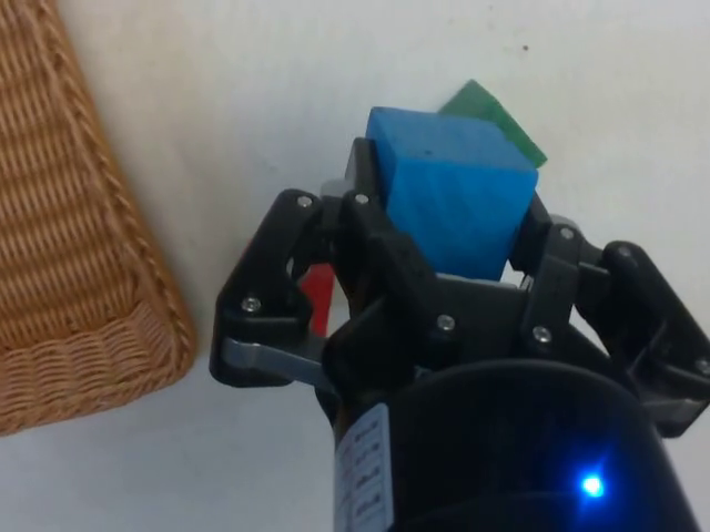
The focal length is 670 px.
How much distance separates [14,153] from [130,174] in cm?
6.3

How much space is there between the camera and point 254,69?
39.0cm

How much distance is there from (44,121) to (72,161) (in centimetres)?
2.6

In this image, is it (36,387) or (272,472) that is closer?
(36,387)

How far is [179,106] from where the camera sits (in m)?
0.396

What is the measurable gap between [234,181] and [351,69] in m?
0.098

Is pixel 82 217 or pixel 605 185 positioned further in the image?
pixel 605 185

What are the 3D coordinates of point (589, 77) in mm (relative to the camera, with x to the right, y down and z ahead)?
(139, -120, 407)

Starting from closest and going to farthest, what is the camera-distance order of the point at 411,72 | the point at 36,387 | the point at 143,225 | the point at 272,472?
the point at 143,225
the point at 411,72
the point at 36,387
the point at 272,472

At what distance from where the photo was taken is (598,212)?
448mm

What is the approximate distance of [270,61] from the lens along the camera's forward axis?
38.8 centimetres

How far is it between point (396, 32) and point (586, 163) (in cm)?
14.7

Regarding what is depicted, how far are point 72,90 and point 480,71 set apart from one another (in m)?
0.225

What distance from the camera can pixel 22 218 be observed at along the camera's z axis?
404 mm

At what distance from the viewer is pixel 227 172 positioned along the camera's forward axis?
16.39 inches

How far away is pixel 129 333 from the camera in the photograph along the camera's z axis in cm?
43.6

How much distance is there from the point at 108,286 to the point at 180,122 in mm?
114

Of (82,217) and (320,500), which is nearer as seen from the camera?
(82,217)

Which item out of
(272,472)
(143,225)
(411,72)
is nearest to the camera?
(143,225)

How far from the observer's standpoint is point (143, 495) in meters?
0.530

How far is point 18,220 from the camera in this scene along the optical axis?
0.404 meters

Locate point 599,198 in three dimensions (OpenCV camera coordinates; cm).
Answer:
(15.8, -5.2, 44.3)

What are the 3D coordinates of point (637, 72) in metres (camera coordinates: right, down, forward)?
(0.168, -0.123, 0.408)
